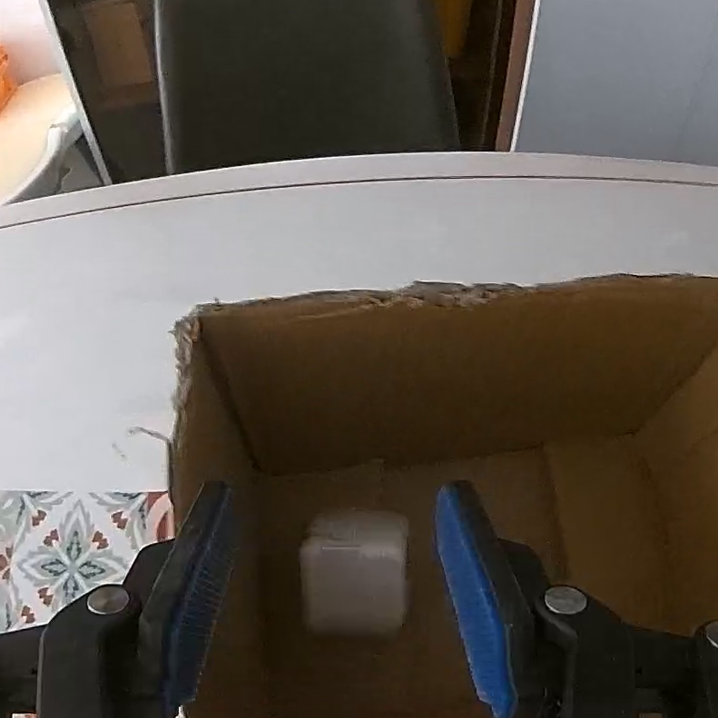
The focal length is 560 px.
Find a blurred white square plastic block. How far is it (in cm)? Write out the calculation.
Pixel: (354, 582)
Edge pixels: (300, 572), (406, 572)
Size in the image = 406 − 300 = 106 px
Real size ≈ 4.8 cm
Distance = focal length × real size ÷ size in the image = 560 × 4.8 ÷ 106 = 25.4 cm
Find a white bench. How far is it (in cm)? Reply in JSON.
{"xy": [52, 329], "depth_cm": 38.3}
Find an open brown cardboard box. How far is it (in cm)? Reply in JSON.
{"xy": [433, 373], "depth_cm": 22.2}
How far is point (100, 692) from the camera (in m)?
0.057
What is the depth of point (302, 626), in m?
0.254
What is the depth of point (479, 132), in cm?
113.6
